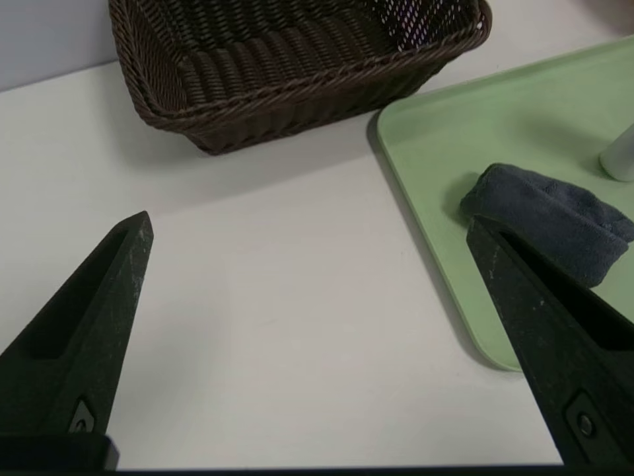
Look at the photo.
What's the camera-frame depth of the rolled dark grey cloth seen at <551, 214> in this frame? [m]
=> It's 0.34 metres away.
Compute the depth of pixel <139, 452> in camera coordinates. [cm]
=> Close to 31 centimetres.
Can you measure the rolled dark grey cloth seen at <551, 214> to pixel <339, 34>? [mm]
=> 293 millimetres
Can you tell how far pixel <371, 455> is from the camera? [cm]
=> Approximately 31 centimetres.
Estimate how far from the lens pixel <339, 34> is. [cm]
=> Depth: 48 centimetres.
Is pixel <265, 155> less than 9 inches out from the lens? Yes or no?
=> no
